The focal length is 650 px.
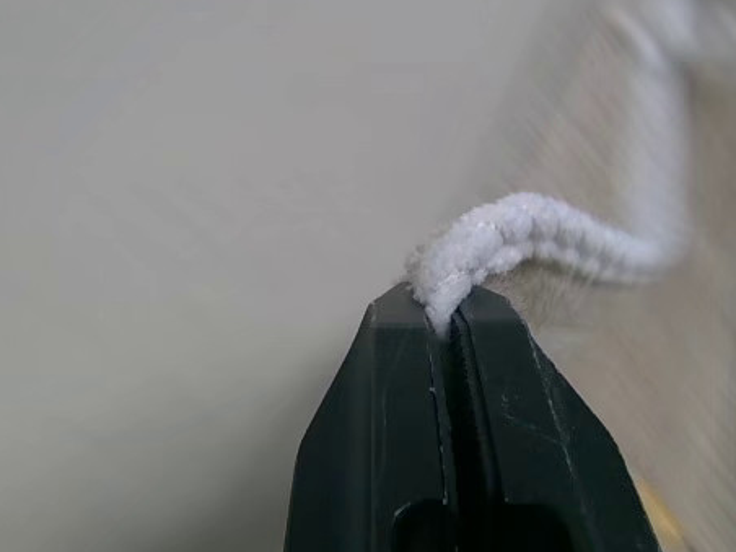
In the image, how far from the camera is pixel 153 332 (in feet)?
0.558

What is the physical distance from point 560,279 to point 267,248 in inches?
3.44

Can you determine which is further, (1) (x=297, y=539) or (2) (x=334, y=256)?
(2) (x=334, y=256)

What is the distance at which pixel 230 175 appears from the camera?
0.209m

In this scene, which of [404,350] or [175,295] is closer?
[404,350]

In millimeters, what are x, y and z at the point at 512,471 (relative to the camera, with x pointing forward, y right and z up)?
(61, 14, -18)

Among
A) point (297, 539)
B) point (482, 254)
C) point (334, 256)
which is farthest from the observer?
point (334, 256)

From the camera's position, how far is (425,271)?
9.0cm

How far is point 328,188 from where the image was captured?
19.7 cm

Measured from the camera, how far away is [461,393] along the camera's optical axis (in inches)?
2.83

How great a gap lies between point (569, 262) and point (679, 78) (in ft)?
0.362

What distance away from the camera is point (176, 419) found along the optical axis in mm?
152

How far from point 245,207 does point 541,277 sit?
106 mm

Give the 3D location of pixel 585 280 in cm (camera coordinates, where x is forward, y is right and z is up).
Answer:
(13.8, 4.7, -0.1)

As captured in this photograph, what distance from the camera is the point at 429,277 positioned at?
89 millimetres

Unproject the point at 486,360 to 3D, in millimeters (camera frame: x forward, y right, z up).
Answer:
(73, 13, -9)

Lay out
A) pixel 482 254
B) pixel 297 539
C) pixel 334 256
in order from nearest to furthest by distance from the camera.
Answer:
1. pixel 297 539
2. pixel 482 254
3. pixel 334 256

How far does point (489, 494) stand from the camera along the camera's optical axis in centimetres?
6.0

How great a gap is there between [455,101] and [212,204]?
8.7 cm

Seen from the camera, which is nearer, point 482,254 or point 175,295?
point 482,254

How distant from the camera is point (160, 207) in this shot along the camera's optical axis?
204 mm
